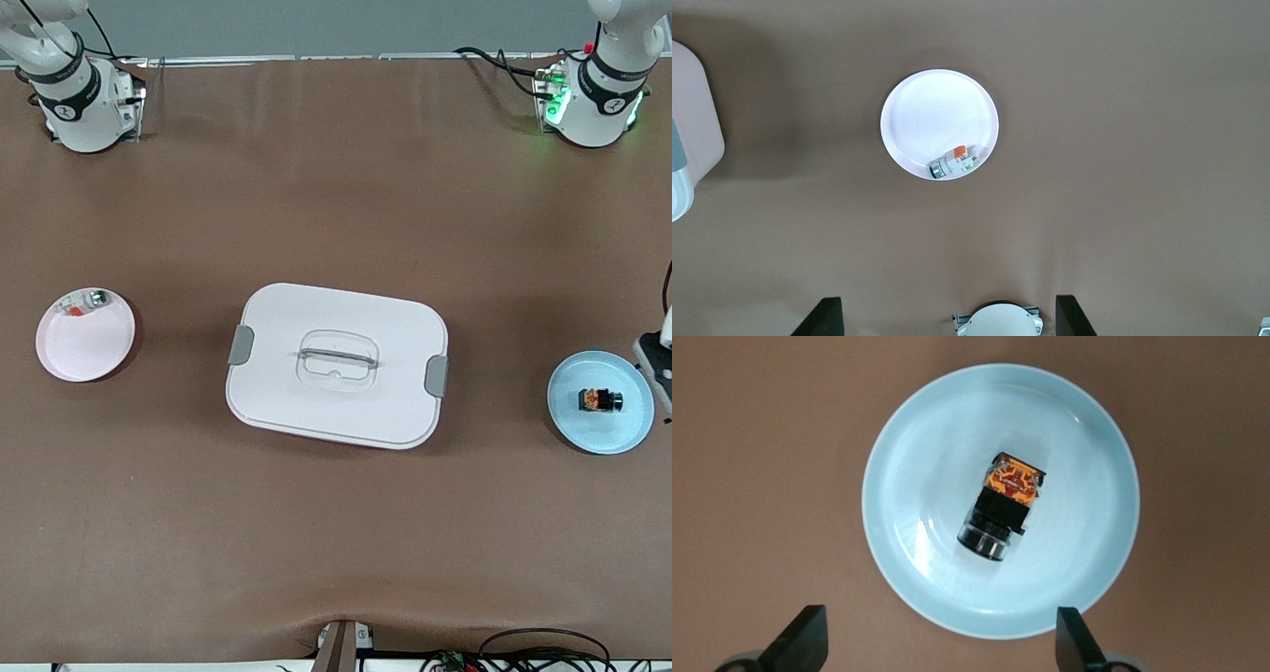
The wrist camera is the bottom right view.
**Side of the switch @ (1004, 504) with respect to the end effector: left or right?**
right

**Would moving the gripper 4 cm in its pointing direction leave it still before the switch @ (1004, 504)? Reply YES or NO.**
YES

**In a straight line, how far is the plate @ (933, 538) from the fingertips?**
The fingertips are 11.7 cm from the plate @ (933, 538).

